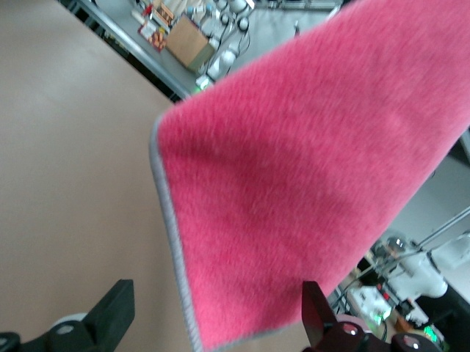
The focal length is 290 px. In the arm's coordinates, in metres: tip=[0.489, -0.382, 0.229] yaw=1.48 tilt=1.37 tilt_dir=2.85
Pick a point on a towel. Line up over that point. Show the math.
Towel: at (308, 176)
Going straight down, the gripper lands at: (219, 286)
Gap right in the image ~ -0.018 m, after correcting for the viewing angle (in raw pixels, the point is right of the landing spot)
Gap up in the image ~ -0.007 m, after correcting for the viewing angle (in raw pixels, the point is above the landing spot)
Image right, in the arm's axes = (cos(yaw), sin(yaw)) = (cos(1.48), sin(1.48)) = (0.091, 0.996)
Image up, in the arm's axes = (-sin(yaw), cos(yaw)) = (-0.996, 0.091)
Move = gap right * image right + gap up * image up = -0.018 * (0.091, 0.996) + (-0.007) * (-0.996, 0.091) = (0.005, -0.019) m
Goal = tip + move = (0.489, -0.382) + (0.005, -0.019) = (0.494, -0.401) m
Length of the move = sqrt(0.005**2 + (-0.019)**2) = 0.01965 m
Lined up already (within 0.02 m)? 0.01965 < 0.02, so yes
